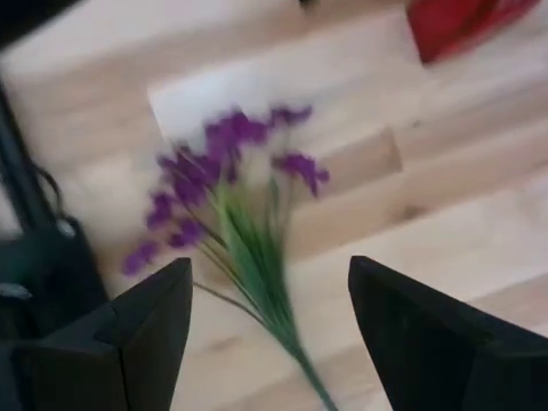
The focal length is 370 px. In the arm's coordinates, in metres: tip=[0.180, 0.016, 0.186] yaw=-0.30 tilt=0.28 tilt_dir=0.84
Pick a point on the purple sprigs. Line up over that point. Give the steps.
Purple sprigs: at (233, 204)
Going straight down, the gripper lands at: (225, 210)
Gap right in the picture ≈ 0.007 m
Gap up in the picture ≈ 0.004 m
Picture right, in the arm's axes = (cos(yaw), sin(yaw)) = (cos(-0.30), sin(-0.30)) = (0.955, -0.296)
Picture up, in the arm's axes = (-sin(yaw), cos(yaw)) = (0.296, 0.955)
Move = gap right × picture right + gap up × picture up = 0.007 × (0.955, -0.296) + 0.004 × (0.296, 0.955) = (0.008, 0.002) m
Target = tip + move = (0.180, 0.016) + (0.008, 0.002) = (0.188, 0.018) m
Length of the move = √(0.008² + 0.002²) = 0.008 m
Lined up already (within 0.02 m)? 0.008 < 0.02, so yes
